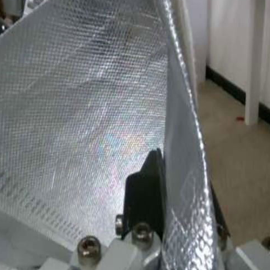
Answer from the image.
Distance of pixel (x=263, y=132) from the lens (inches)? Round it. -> 43
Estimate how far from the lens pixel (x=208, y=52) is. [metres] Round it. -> 1.52
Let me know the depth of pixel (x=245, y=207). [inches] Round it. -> 32
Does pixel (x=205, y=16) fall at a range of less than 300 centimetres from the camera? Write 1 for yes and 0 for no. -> 1
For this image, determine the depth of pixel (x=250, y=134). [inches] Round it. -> 44
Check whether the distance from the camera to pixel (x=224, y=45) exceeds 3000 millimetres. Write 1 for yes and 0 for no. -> 0
